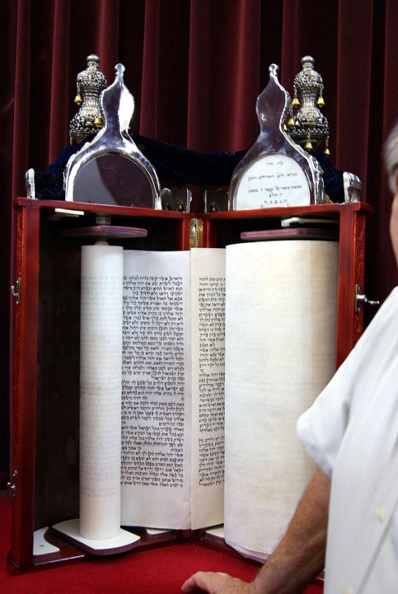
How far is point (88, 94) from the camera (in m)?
1.69
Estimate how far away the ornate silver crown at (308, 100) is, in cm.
161.4
